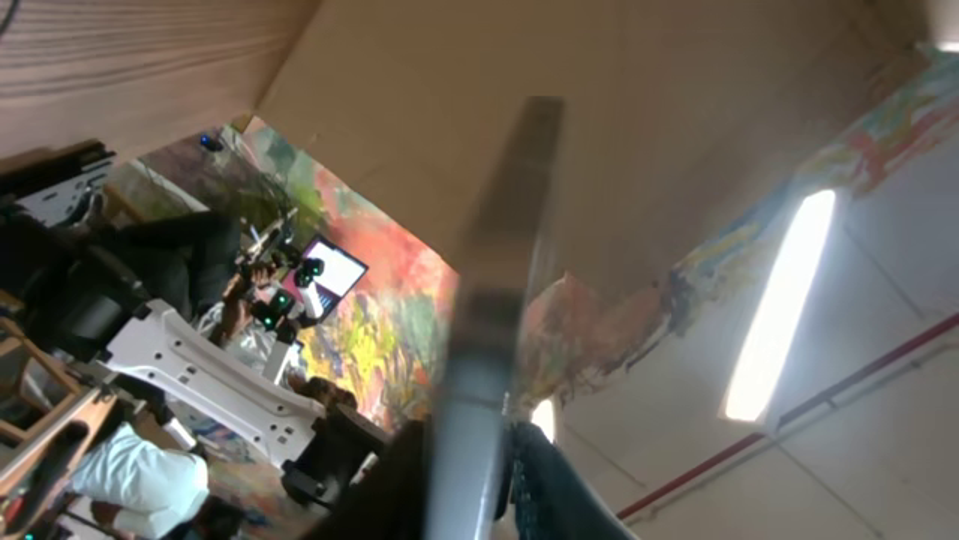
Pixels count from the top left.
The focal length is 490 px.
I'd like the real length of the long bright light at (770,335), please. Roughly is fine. 4 feet
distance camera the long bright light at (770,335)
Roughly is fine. 7 feet
